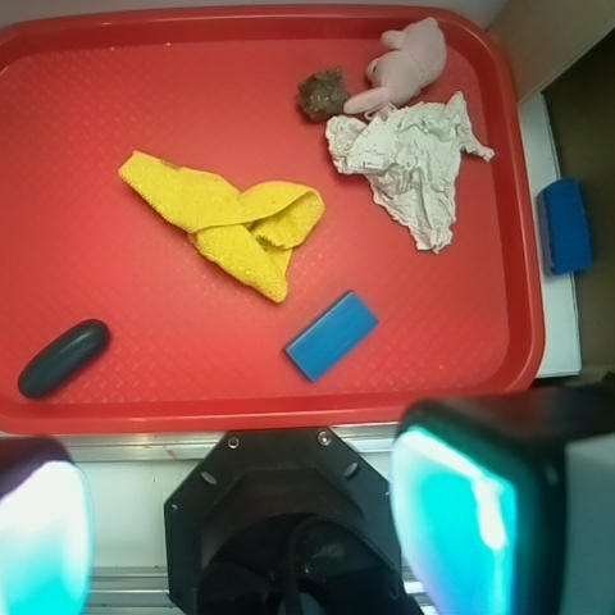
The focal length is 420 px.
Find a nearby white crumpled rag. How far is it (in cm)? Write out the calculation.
Location: (409, 159)
Edge pixels: (374, 197), (465, 104)
Size in pixels = √((465 - 374)² + (197 - 104)²) = 130 px
Physical size ≈ 9.6 cm
Distance from the camera = focal length · physical size / size in pixels = 420 · 9.6 / 130 = 31.0 cm
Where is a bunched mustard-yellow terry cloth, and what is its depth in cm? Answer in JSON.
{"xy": [226, 219], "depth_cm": 28.2}
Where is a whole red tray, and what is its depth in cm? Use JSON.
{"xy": [87, 154], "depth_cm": 30.1}
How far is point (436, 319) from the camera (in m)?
0.29
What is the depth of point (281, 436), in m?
0.27
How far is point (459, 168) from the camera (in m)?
0.30
